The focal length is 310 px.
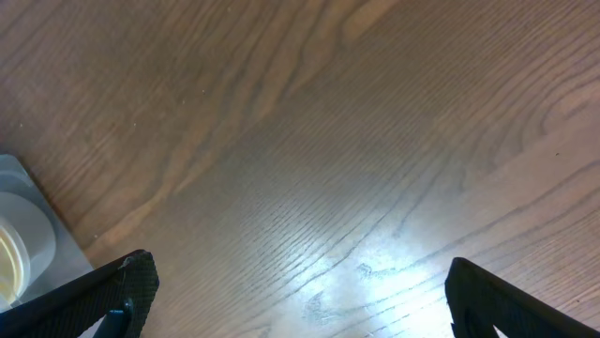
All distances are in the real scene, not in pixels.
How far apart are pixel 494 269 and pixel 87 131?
1.447 feet

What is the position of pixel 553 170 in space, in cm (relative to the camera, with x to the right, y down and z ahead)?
(24.5, 0.3, 28.8)

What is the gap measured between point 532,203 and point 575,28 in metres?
0.16

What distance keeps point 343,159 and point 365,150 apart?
0.02 metres

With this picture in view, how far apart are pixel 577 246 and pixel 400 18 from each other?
11.29 inches

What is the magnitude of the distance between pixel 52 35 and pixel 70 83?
45mm

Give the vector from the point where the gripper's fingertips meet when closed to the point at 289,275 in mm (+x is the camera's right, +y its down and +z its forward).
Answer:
(-9, 82, 235)

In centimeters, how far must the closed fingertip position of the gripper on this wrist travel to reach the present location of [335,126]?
21.2

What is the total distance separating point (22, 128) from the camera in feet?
1.01

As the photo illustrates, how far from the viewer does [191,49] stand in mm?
280

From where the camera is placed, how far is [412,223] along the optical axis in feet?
1.01

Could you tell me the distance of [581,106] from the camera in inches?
10.76

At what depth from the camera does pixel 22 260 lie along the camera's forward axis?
27.1cm

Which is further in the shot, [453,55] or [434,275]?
[434,275]

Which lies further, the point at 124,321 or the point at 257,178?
the point at 257,178

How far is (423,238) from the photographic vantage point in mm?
311

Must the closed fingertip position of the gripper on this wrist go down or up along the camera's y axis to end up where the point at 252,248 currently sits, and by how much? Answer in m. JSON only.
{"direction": "down", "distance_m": 0.051}

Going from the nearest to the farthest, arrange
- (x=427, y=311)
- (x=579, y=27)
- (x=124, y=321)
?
(x=124, y=321), (x=579, y=27), (x=427, y=311)

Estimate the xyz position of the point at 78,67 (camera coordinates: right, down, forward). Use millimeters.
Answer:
(-211, -97, 290)

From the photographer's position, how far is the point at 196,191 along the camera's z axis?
1.026 ft

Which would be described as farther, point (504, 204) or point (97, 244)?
point (97, 244)

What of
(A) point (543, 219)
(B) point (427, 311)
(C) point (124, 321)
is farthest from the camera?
(B) point (427, 311)

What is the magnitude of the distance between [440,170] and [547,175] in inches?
4.00

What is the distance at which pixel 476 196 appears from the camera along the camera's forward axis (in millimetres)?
298

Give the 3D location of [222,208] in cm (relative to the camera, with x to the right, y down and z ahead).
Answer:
(-7.7, 4.3, 31.6)

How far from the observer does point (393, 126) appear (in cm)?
28.7

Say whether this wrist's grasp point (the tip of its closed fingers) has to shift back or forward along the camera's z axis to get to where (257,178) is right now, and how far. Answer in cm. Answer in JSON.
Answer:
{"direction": "forward", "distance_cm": 21.1}
